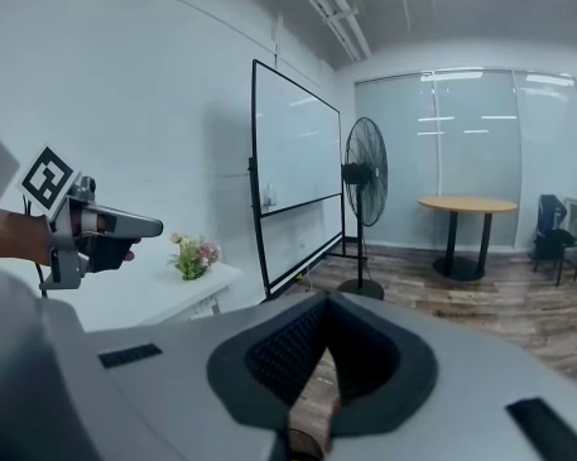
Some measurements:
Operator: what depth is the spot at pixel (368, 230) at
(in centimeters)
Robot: Roughly 263.4 centimeters.
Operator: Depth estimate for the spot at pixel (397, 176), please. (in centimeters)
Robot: Roughly 217.6 centimeters.
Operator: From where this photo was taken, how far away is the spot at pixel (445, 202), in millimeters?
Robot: Roughly 1420 millimeters.
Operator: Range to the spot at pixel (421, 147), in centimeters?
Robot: Roughly 187.9 centimeters.
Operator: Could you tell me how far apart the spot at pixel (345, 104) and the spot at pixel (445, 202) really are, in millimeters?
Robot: Roughly 1961 millimeters.
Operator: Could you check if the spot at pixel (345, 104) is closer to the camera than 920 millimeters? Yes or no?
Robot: No.
